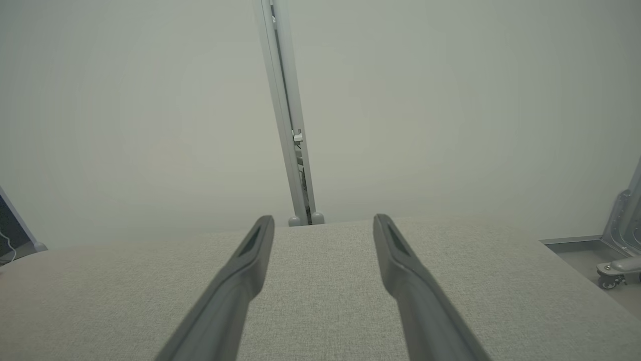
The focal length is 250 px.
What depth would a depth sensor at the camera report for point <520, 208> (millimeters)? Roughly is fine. 742
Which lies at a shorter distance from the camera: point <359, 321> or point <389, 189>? point <359, 321>
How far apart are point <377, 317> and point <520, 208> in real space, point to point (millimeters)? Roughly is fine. 740
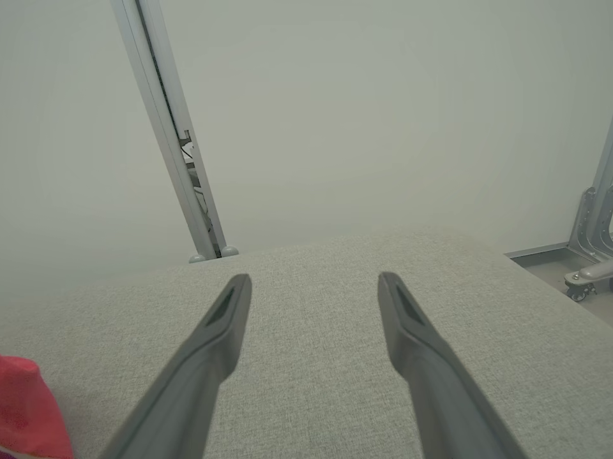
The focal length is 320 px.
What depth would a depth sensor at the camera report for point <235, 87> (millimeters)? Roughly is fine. 616
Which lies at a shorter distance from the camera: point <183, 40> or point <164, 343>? point <164, 343>
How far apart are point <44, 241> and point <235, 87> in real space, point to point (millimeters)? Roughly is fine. 511
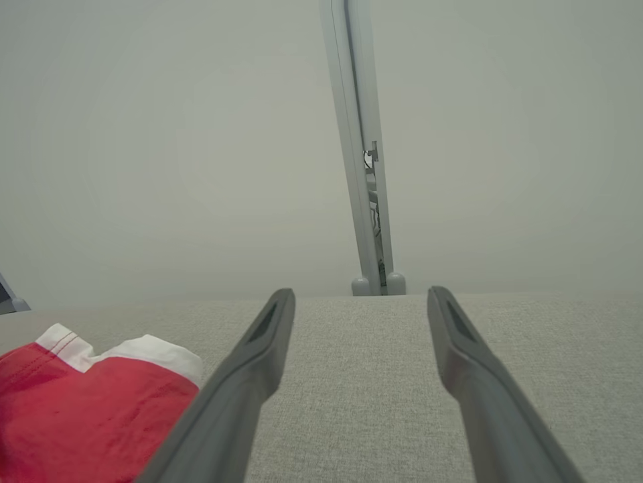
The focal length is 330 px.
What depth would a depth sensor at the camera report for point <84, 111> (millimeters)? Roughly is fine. 686
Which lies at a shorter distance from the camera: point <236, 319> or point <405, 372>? point <405, 372>
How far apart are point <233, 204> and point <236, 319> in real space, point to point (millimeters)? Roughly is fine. 359
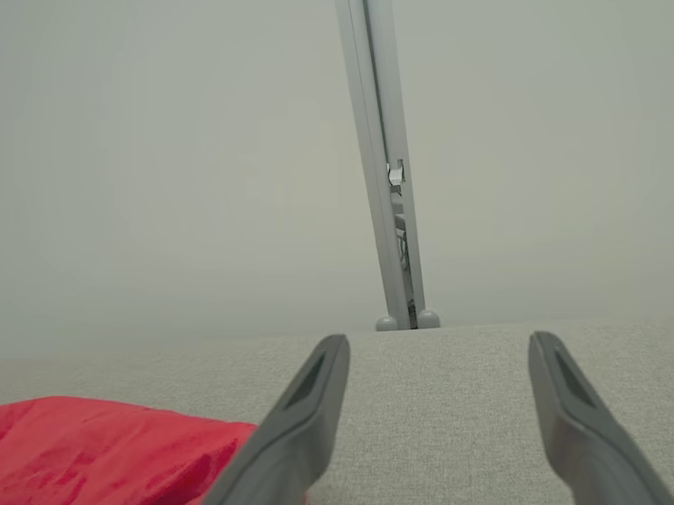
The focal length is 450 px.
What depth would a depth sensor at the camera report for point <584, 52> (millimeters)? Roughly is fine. 589
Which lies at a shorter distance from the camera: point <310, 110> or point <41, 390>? point <41, 390>
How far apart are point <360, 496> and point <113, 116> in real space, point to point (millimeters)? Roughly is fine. 706
